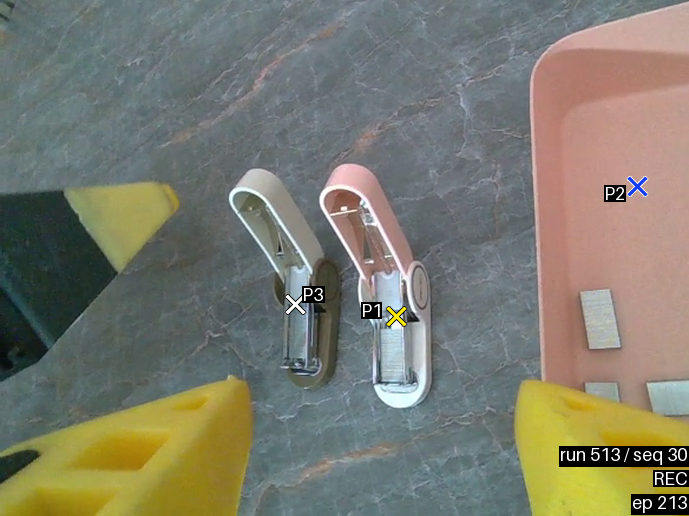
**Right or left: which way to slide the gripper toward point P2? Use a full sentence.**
Measured against the claw, point P2 lies right.

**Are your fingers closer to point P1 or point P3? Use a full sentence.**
Relative to the fingertips, the closer of point P1 and point P3 is point P1.

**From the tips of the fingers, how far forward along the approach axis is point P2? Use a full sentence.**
Measured along the approach axis, the fingertips are short of point P2 by 0.119 meters.

